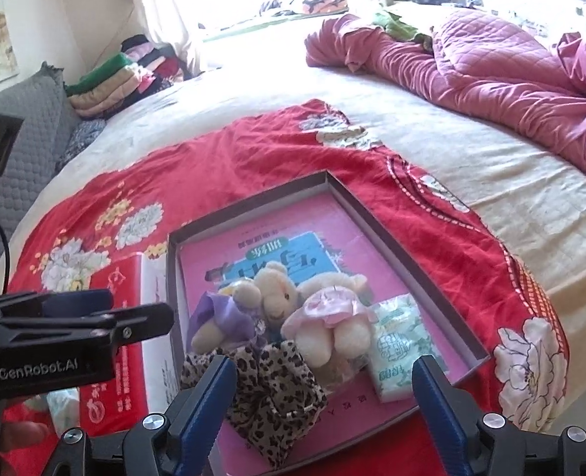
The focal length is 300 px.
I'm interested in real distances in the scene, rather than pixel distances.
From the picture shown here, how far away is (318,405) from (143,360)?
129mm

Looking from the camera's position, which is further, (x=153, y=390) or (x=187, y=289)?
(x=187, y=289)

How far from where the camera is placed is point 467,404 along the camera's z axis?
7.2 centimetres

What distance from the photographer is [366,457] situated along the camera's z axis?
0.167 metres

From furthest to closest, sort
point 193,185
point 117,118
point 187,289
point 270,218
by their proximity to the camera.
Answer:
1. point 117,118
2. point 193,185
3. point 270,218
4. point 187,289

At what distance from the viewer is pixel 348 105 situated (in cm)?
67.5

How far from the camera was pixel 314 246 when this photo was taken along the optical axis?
1.100 ft

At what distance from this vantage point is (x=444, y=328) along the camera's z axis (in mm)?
222

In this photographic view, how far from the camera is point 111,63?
143.0 centimetres

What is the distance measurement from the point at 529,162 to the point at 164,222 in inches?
23.68

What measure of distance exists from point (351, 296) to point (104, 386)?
195 millimetres

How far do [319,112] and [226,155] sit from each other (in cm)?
22.5

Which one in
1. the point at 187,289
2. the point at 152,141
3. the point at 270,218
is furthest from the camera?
the point at 152,141

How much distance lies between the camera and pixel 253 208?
1.289 ft

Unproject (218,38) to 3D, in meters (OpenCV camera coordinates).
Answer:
(-0.732, -1.856, 2.323)

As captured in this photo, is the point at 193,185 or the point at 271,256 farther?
the point at 193,185

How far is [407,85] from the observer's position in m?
0.692

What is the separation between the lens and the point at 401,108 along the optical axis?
0.619 meters

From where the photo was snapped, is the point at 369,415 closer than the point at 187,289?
Yes

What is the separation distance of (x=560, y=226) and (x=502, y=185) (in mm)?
104

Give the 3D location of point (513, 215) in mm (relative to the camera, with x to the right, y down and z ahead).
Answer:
(272, -37, 308)

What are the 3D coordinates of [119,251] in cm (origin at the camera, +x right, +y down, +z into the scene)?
(-28.3, 1.2, 44.0)

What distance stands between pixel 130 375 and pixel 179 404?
0.128 meters
